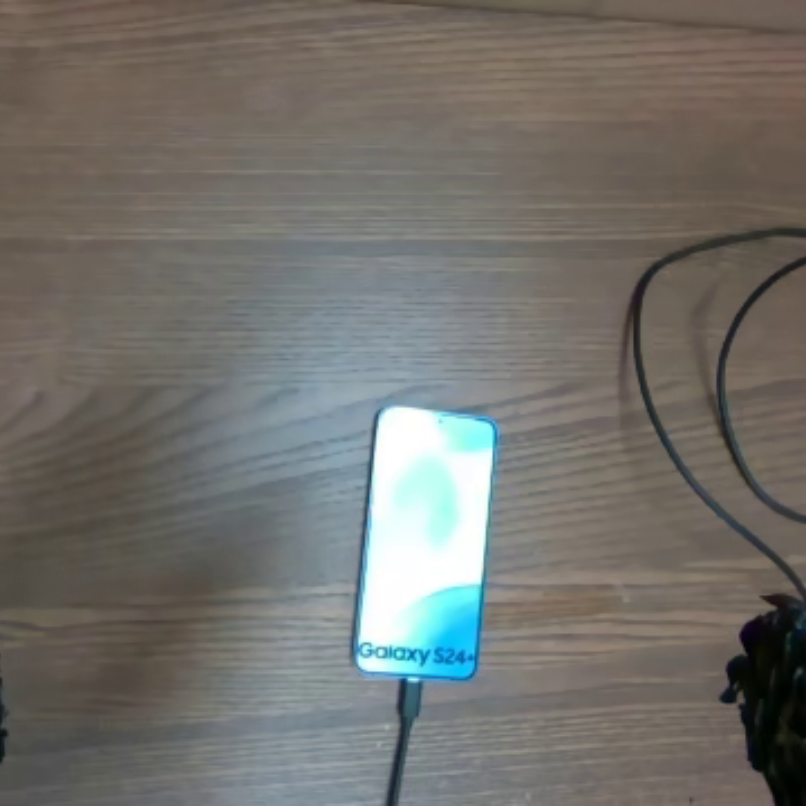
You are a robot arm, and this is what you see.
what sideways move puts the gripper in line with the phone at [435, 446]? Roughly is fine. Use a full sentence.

Taken left-right from the claw, the phone at [435, 446] is located 5 cm to the right.

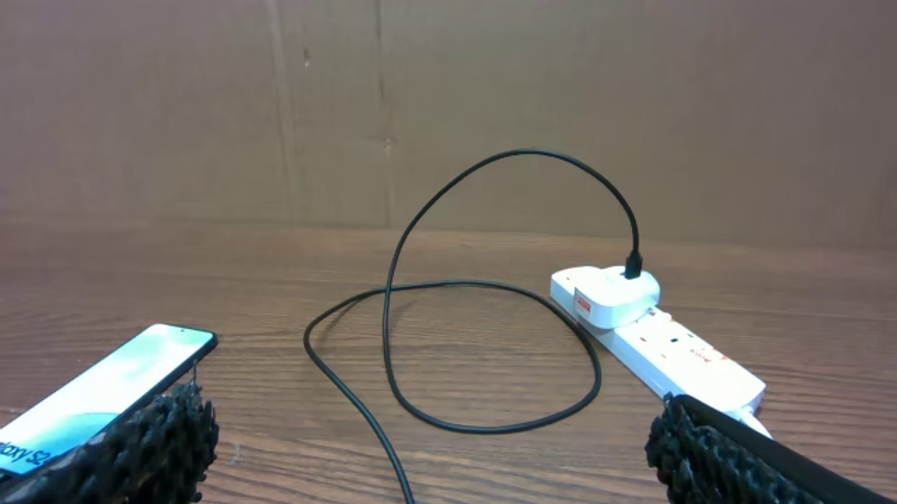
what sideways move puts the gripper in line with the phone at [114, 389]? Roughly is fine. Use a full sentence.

Taken left-right from the claw, the phone at [114, 389] is located 26 cm to the left.

